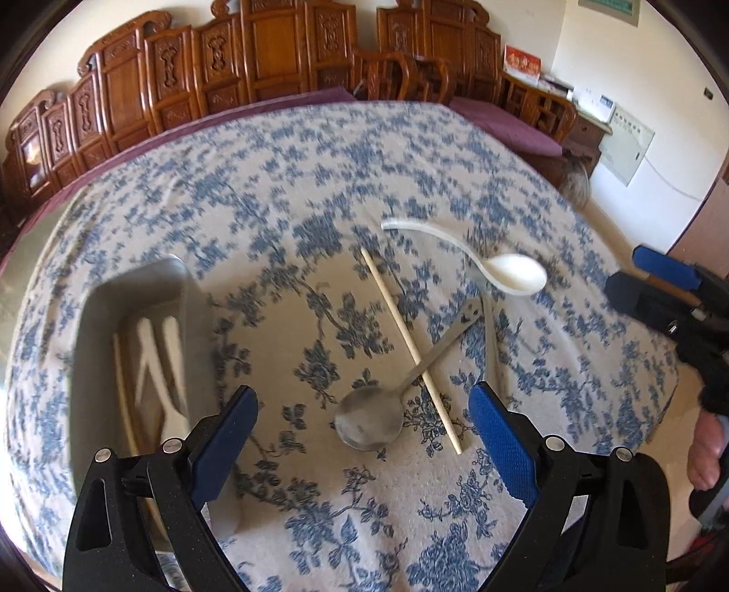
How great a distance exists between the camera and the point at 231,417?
0.088 meters

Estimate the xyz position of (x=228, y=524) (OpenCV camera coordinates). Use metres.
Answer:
(-0.082, 0.130, 0.117)

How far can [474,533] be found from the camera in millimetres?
135

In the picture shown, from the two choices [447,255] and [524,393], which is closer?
[524,393]

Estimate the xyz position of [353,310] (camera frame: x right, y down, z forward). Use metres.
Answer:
(-0.008, 0.000, 0.227)

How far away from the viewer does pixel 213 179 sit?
1.101 feet

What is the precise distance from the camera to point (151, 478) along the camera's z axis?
0.164ft

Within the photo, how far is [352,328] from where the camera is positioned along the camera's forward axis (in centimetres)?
21.9

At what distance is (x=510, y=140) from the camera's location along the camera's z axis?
0.754 m

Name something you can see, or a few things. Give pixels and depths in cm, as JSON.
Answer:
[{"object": "crossing chopstick", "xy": [410, 346], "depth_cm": 20.9}, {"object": "metal spoon", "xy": [370, 421], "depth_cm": 17.8}]

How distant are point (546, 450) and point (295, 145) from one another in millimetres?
481

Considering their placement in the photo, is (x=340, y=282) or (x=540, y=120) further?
(x=540, y=120)

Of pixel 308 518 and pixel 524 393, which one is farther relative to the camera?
pixel 524 393

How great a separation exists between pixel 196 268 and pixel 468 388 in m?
0.272

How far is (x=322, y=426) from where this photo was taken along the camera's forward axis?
0.176m

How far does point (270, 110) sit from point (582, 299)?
107.1cm

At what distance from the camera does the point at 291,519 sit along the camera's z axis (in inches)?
5.50

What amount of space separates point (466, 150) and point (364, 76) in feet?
2.501
